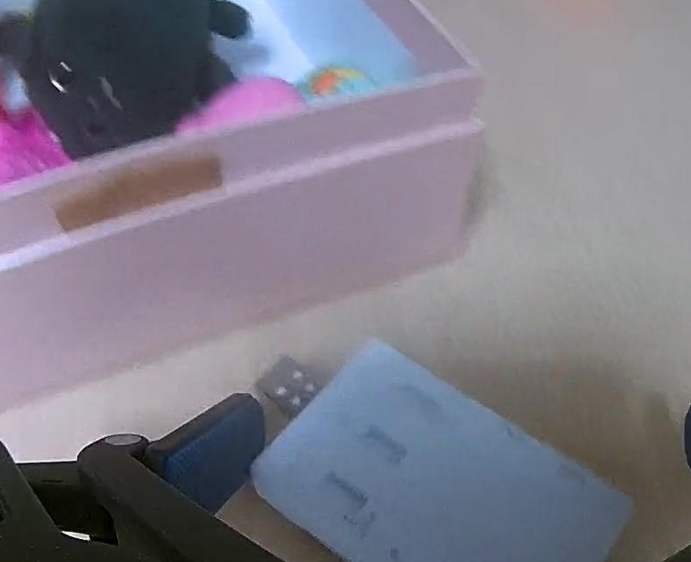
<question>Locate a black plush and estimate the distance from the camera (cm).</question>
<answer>(x=119, y=74), 18.2 cm</answer>
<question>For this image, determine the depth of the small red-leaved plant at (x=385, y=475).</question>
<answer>I can't see the small red-leaved plant here.</answer>
